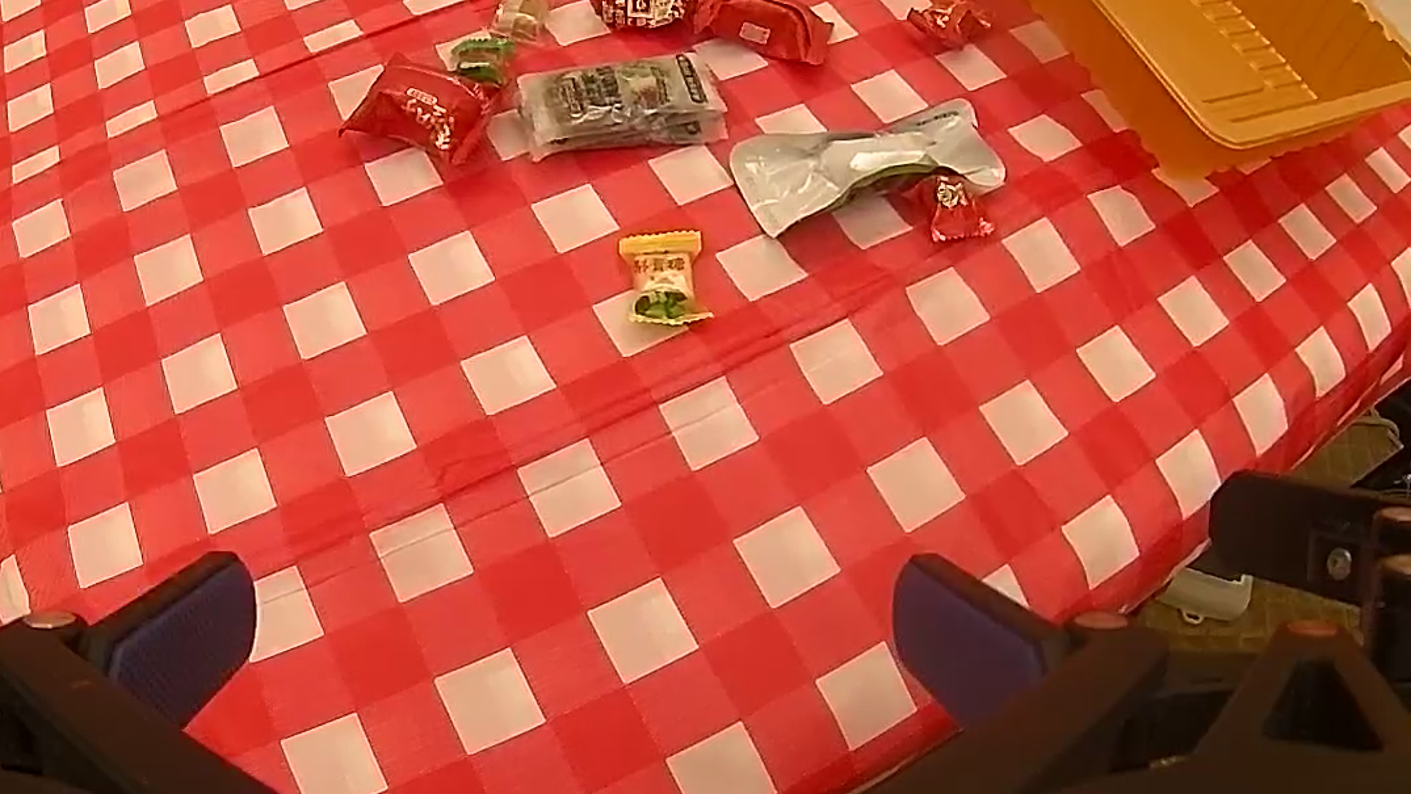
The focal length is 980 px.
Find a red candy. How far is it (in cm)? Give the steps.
Pixel: (420, 106)
Edge pixels: (370, 89), (485, 132)
Apparent size = sqrt((485 - 370)**2 + (132 - 89)**2) = 123 px
Physical size ~ 5.3 cm
Depth = focal length * physical size / apparent size = 980 * 5.3 / 123 = 42.2 cm
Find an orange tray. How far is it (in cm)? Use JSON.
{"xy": [1216, 29], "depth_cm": 47.4}
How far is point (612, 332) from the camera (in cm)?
37.3
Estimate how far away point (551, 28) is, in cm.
47.0
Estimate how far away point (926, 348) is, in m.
0.36
